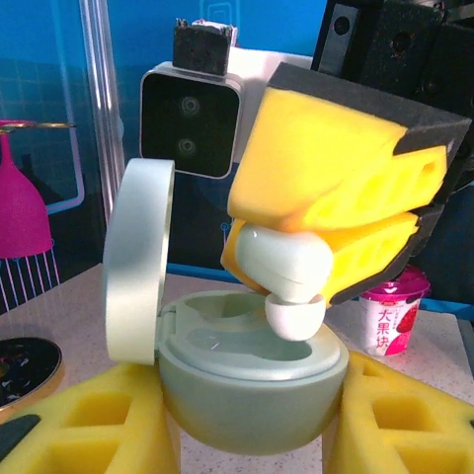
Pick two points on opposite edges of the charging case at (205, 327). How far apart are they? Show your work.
Actual size ≈ 5.3 cm
Edge pixels: (108, 224), (311, 440)
Size in pixels = √((311 - 108)² + (440 - 224)²) = 296 px
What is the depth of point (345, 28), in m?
0.134
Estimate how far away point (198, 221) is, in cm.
80.8
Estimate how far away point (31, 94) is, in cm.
65.1
